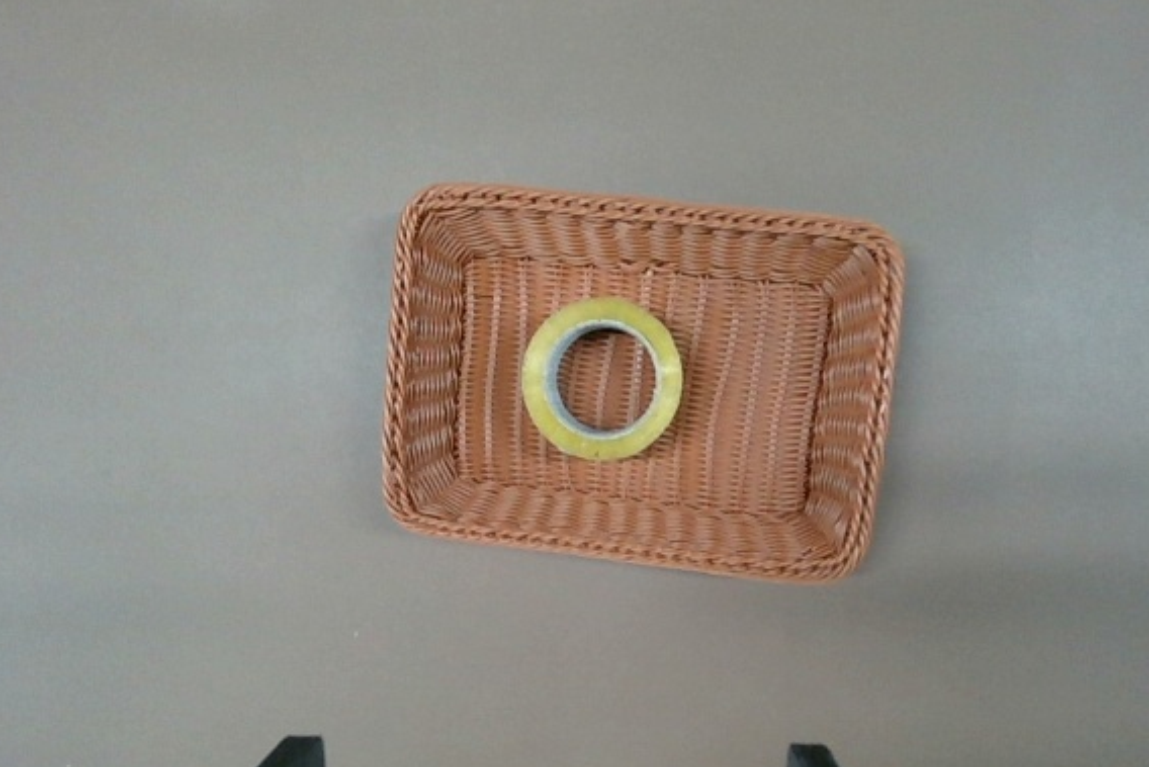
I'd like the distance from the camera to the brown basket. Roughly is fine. ~23 inches
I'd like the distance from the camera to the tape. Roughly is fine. ~22 inches
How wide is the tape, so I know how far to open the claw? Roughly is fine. ~4 inches
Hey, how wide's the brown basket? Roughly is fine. ~14 inches
